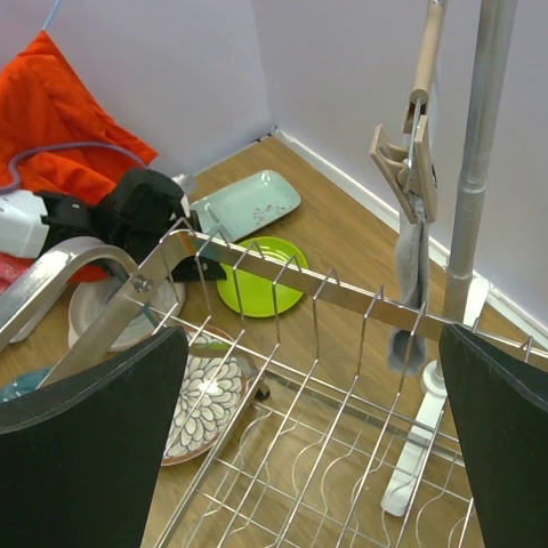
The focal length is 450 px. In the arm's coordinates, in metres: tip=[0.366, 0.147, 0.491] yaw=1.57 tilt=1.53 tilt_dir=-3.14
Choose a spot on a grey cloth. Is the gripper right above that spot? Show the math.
Grey cloth: at (411, 248)
Spot straight below the gripper: (340, 540)
Error right in the image ≈ 0.052 m
Error up in the image ≈ 0.101 m
Image right, in the arm's axes = (cos(yaw), sin(yaw)) = (cos(1.57), sin(1.57)) = (0.001, 1.000)
Image up, in the arm's axes = (-sin(yaw), cos(yaw)) = (-1.000, 0.001)
Move = error right * image right + error up * image up = 0.052 * (0.001, 1.000) + 0.101 * (-1.000, 0.001) = (-0.101, 0.052) m
New position = tip + move = (0.366, 0.147) + (-0.101, 0.052) = (0.265, 0.199) m
Distance to move = sqrt((-0.101)^2 + 0.052^2) = 0.114 m
Lined up (within 0.02 m)? 0.114 >= 0.02, so no
